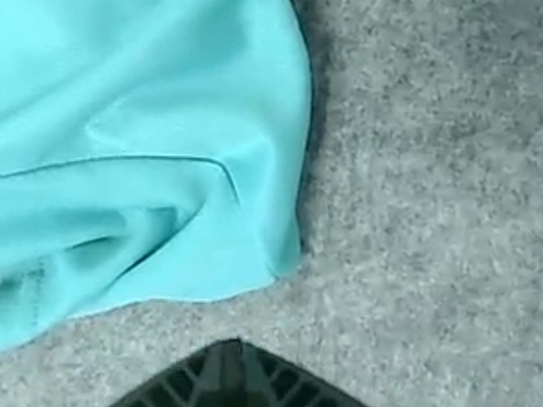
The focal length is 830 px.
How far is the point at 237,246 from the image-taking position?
21.9 centimetres

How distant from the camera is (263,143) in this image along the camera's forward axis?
8.26 inches

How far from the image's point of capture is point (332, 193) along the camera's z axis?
0.772 feet

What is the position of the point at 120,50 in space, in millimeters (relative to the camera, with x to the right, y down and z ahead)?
(-37, -38, 206)

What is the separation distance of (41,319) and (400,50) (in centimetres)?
12.4

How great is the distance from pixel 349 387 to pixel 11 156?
11.5 centimetres

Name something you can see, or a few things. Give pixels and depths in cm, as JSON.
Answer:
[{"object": "teal shirt", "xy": [39, 94], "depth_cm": 21.0}]

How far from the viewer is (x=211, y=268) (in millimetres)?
224

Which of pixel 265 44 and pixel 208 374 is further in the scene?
pixel 265 44

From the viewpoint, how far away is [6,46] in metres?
0.209

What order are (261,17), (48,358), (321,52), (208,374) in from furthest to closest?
(48,358)
(321,52)
(261,17)
(208,374)

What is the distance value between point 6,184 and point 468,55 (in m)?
0.128

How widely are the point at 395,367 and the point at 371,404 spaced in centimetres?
1.3

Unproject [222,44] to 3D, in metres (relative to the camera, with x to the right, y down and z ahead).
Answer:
(-0.012, -0.040, 0.210)

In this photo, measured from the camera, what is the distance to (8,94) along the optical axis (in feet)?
0.699

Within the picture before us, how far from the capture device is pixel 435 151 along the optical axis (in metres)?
0.230

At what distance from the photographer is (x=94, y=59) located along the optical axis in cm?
20.7

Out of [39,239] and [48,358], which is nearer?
[39,239]
